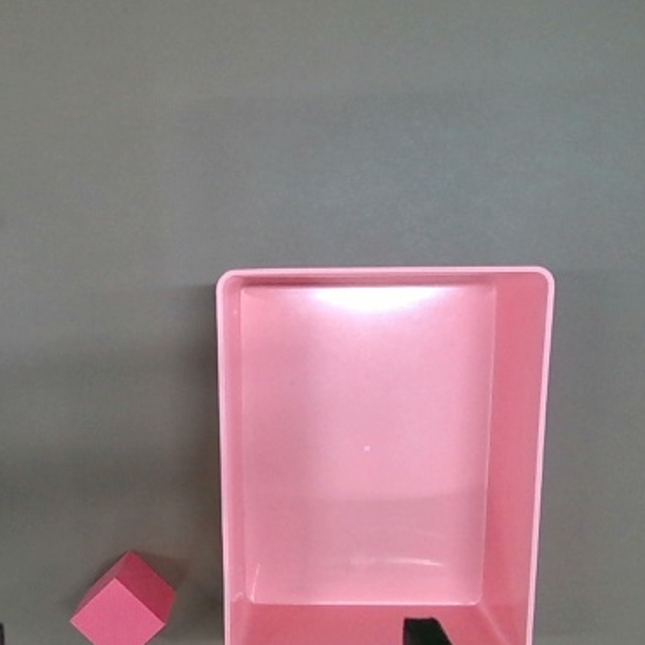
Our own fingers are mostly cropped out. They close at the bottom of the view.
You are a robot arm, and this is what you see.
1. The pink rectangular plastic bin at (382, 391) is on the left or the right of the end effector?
right
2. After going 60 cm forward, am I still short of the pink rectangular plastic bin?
nope
